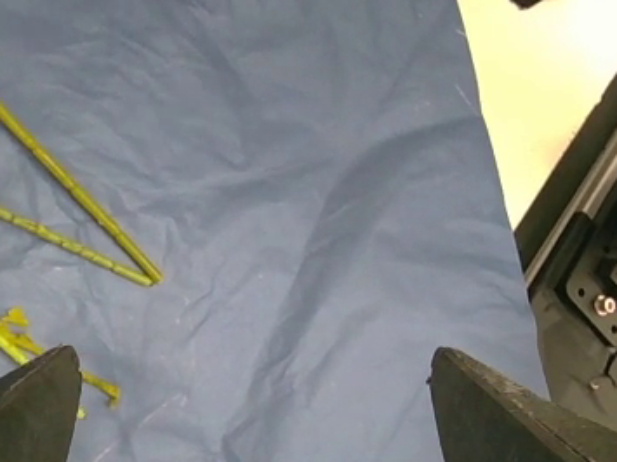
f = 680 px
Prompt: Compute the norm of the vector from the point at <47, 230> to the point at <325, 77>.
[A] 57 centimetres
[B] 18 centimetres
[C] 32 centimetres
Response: [B] 18 centimetres

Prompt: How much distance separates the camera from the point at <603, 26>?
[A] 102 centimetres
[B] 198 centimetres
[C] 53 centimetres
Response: [C] 53 centimetres

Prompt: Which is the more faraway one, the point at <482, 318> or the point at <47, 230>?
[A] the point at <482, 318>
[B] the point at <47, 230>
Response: [A] the point at <482, 318>

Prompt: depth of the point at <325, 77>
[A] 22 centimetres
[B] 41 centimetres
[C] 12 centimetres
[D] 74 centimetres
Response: [B] 41 centimetres

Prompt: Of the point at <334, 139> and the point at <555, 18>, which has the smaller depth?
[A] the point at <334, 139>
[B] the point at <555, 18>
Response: [A] the point at <334, 139>

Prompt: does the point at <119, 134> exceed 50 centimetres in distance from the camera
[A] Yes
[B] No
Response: [B] No

